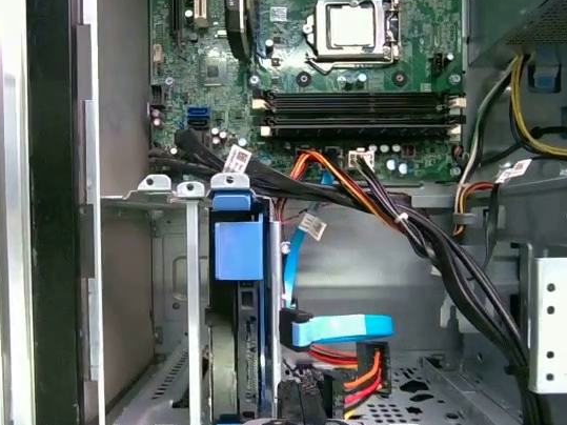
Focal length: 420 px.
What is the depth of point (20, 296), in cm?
35.3
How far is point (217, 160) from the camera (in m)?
0.263
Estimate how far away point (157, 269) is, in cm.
34.2
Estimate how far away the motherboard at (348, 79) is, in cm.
32.7
